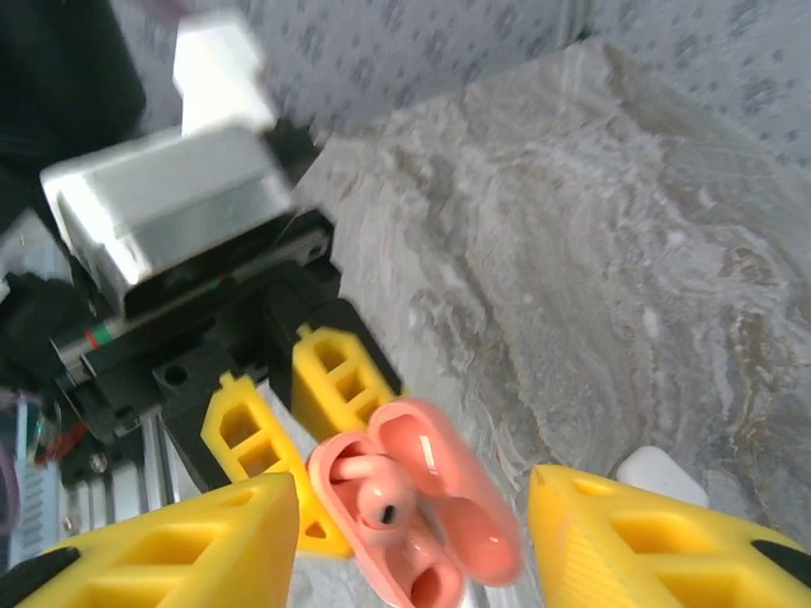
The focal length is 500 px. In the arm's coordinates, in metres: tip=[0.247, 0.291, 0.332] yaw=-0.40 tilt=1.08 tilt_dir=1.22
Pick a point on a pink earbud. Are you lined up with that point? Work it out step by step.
Pink earbud: pixel (387, 494)
Where the gripper would land if lowered straight down: (433, 550)
Offset right in the image ≈ -0.009 m
Offset up in the image ≈ 0.009 m
Image right, in the arm's axes = (cos(yaw), sin(yaw)) = (cos(-0.40), sin(-0.40)) = (0.921, -0.389)
Image up, in the arm's axes = (-sin(yaw), cos(yaw)) = (0.389, 0.921)
Move = offset right * image right + offset up * image up = -0.009 * (0.921, -0.389) + 0.009 * (0.389, 0.921) = (-0.005, 0.012) m
New position = tip + move = (0.247, 0.291) + (-0.005, 0.012) = (0.242, 0.303) m
Distance to move = sqrt((-0.005)^2 + 0.012^2) = 0.013 m
Lined up (within 0.02 m)? 0.013 < 0.02, so yes
